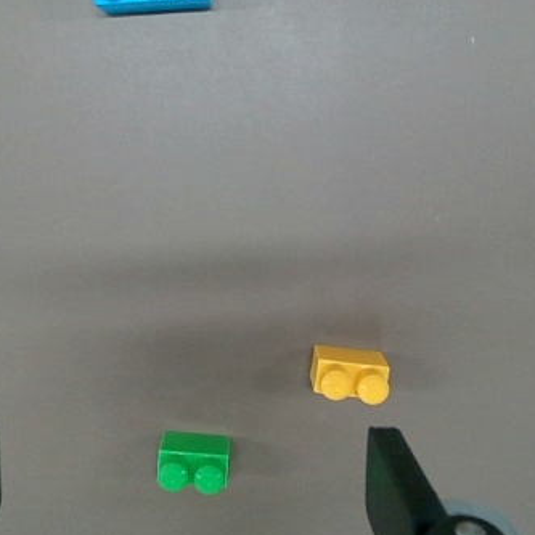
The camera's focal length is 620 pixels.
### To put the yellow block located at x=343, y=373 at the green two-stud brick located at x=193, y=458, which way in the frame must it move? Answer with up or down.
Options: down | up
down

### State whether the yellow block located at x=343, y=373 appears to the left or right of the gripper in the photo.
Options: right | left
right

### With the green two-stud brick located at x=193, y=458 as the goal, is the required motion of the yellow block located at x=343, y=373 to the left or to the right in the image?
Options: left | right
left

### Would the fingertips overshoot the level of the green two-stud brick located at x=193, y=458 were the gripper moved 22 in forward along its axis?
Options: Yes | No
Yes

